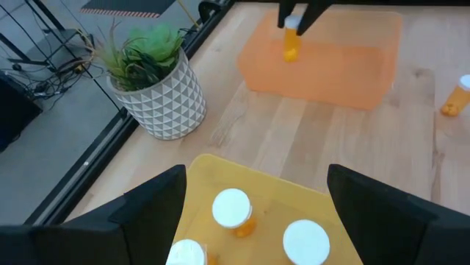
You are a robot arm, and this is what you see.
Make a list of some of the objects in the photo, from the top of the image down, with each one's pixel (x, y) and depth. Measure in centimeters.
orange plastic bin: [346, 57], 46.9 cm
green succulent plant: [146, 58], 32.7 cm
white patterned plant pot: [172, 108], 38.1 cm
yellow tray: [277, 202], 33.1 cm

